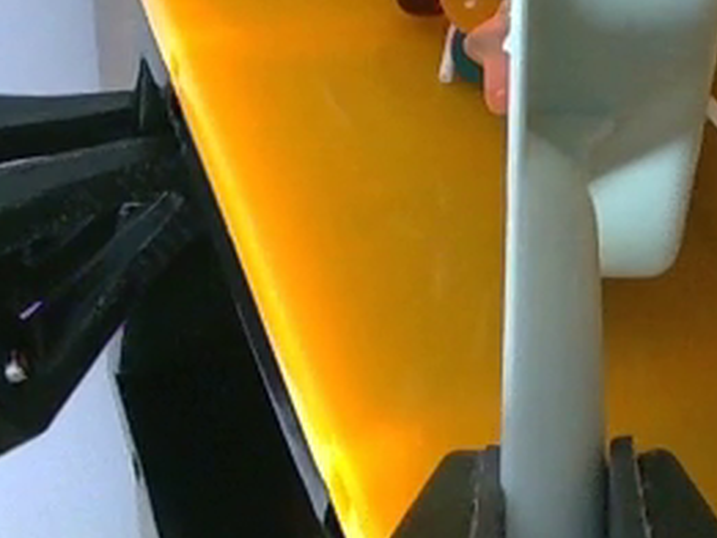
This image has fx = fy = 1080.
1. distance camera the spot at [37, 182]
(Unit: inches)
8.9
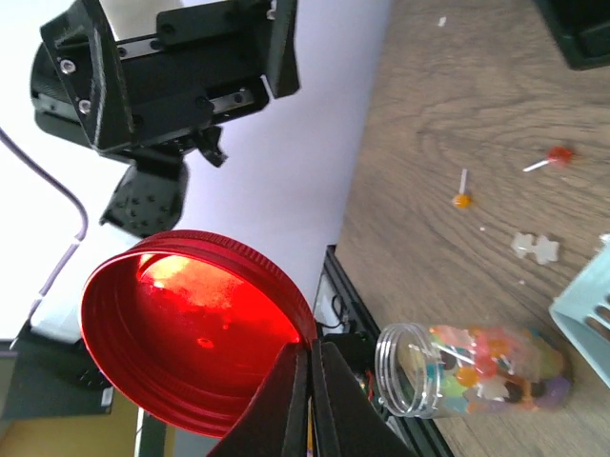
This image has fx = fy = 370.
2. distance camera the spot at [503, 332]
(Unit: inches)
10.7
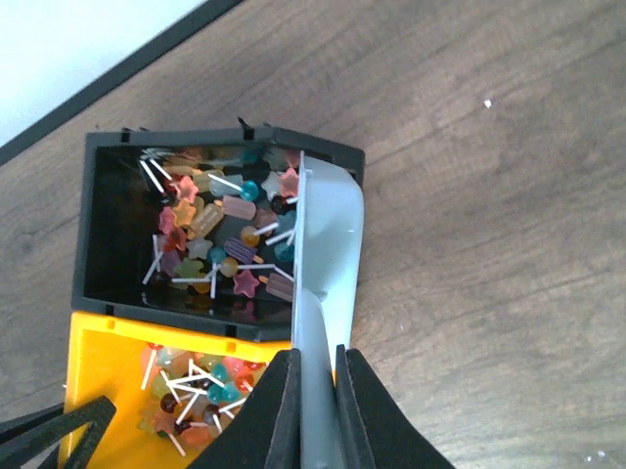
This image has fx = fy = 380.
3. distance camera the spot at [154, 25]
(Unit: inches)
13.5
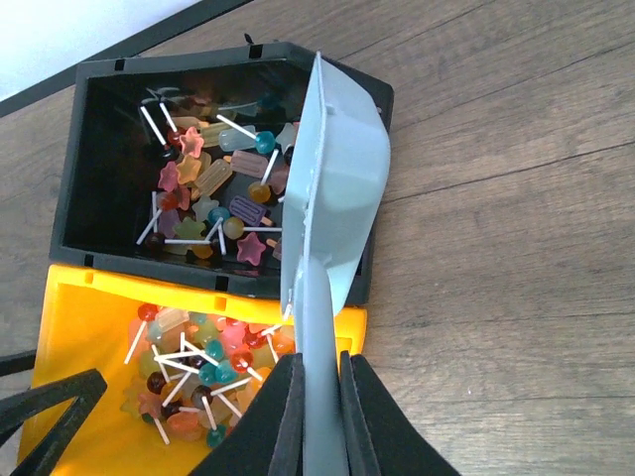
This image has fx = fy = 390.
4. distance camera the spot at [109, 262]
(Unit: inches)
8.4
